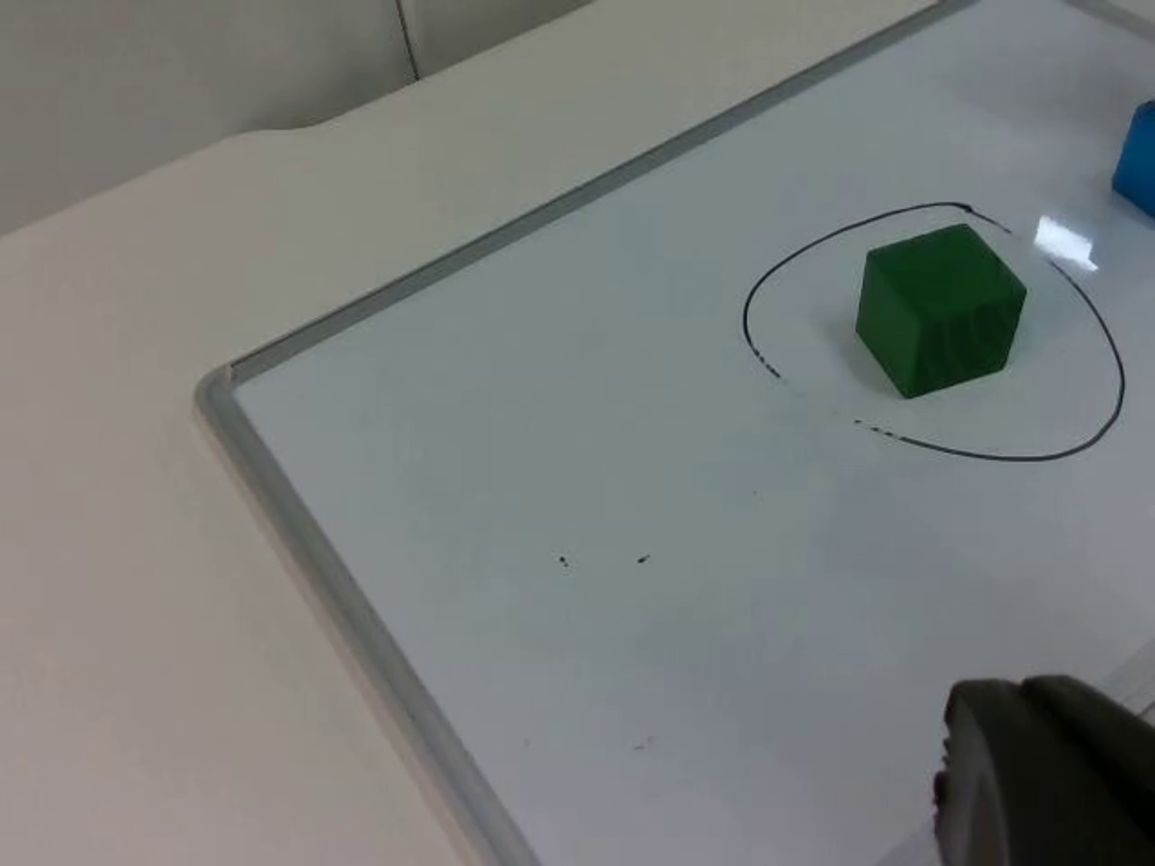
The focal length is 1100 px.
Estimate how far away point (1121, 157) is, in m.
0.56
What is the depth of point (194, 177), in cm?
68.0
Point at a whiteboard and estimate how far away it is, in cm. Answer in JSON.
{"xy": [672, 578], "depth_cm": 45.1}
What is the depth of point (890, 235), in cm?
57.2
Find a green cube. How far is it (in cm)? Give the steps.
Pixel: (941, 305)
Edge pixels: (859, 334), (1021, 284)
Apparent size = √((1021 - 859)² + (334 - 284)²) = 170 px
True size ≈ 7.2 cm
Distance = focal length × true size / apparent size = 1100 × 7.2 / 170 = 46.6 cm
